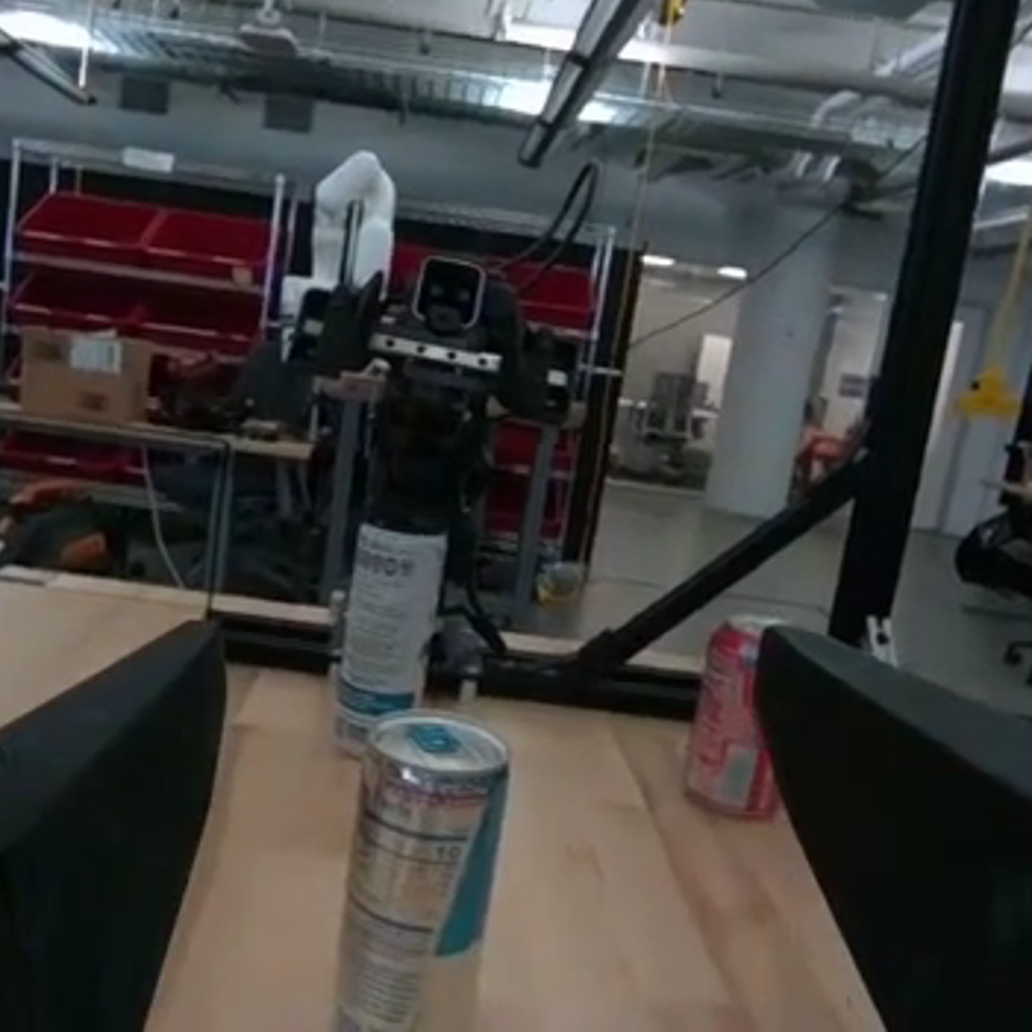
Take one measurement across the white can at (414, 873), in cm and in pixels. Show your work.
Actual size ≈ 5.2 cm
Opposite edges: (347, 865), (493, 884)
Size in the image = √((493 - 347)² + (884 - 865)²) = 147 px
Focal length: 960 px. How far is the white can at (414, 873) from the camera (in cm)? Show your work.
Depth = focal length · actual size / size in the image = 960 · 5.2 / 147 = 34.0 cm
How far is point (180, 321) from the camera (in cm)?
358.5
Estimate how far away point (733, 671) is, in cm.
60.6
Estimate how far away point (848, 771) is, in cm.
9.1
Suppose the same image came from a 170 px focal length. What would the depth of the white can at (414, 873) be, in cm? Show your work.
Depth = focal length · actual size / size in the image = 170 · 5.2 / 147 = 6.0 cm
